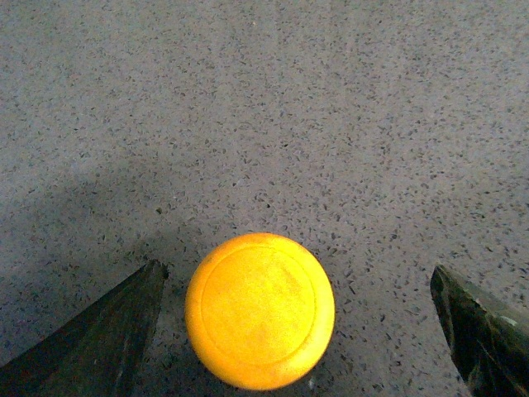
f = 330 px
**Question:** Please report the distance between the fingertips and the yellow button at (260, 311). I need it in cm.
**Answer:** 2.7 cm

